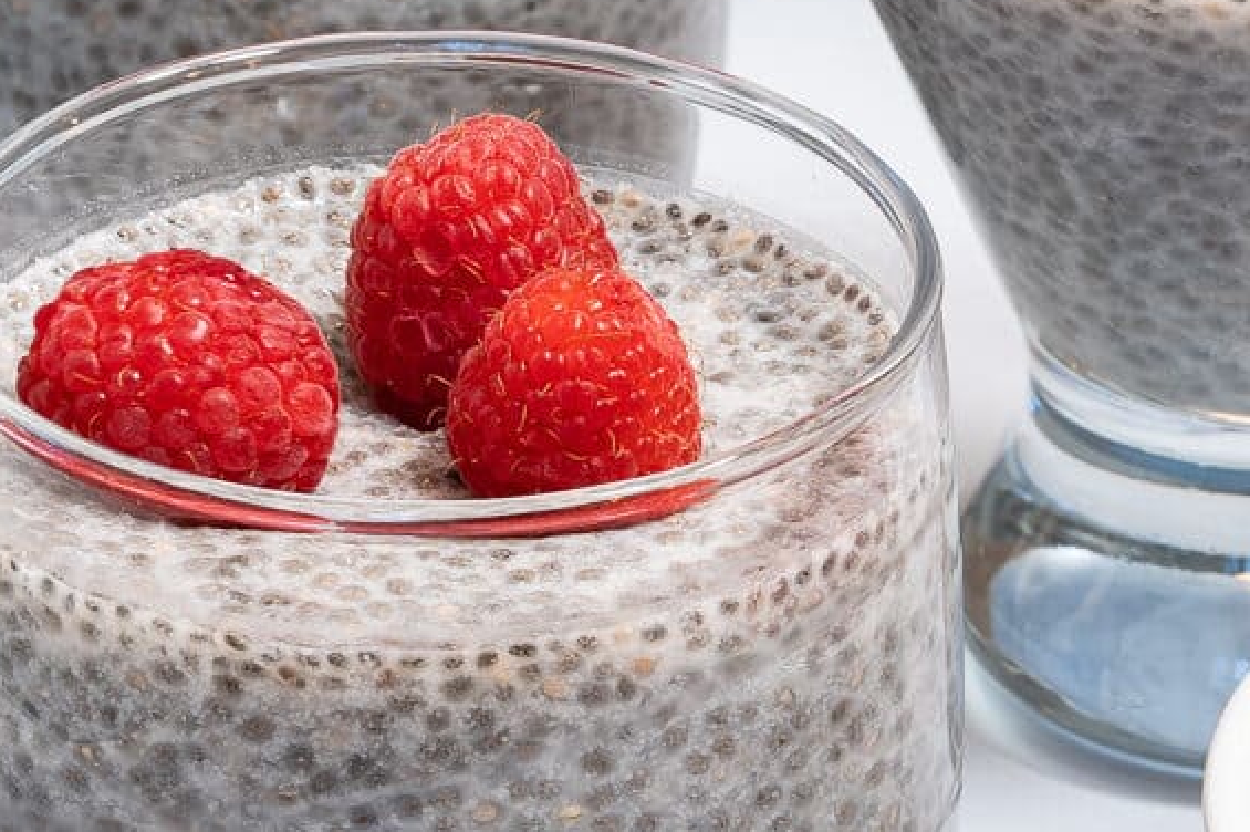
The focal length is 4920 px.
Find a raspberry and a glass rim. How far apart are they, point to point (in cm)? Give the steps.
Raspberry: pixel (186, 370), depth ≈ 33.5 cm
Glass rim: pixel (372, 505), depth ≈ 31.9 cm
Gap in the image plane ≈ 1.6 cm
Depth gap = 33.5 - 31.9 = 1.6 cm
Distance = √(gap in the image plane² + depth gap²) = √(1.6² + 1.6²) = 2.3 cm
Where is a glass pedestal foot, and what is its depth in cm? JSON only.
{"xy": [1182, 572], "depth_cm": 44.3}
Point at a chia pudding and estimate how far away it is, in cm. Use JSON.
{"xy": [443, 795], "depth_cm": 32.6}
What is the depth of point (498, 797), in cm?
32.6
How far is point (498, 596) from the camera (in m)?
0.324
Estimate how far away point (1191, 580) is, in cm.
44.3
